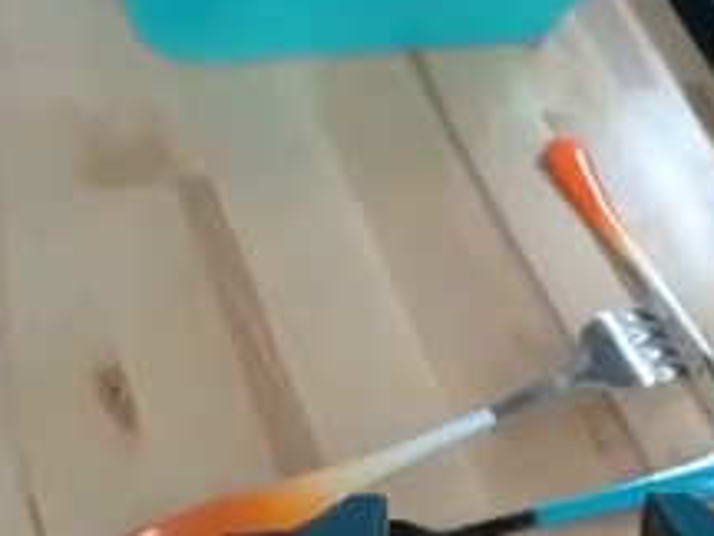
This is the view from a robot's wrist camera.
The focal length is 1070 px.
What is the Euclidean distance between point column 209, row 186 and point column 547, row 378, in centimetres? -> 11.8 cm
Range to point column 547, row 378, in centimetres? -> I'd say 31.3 cm.
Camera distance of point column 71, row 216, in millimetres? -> The camera is 317 mm from point column 71, row 216.
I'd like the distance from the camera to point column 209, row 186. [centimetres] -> It's 33.8 cm away.
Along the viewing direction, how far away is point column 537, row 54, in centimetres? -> It's 42.3 cm away.
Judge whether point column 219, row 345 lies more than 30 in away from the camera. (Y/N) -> N
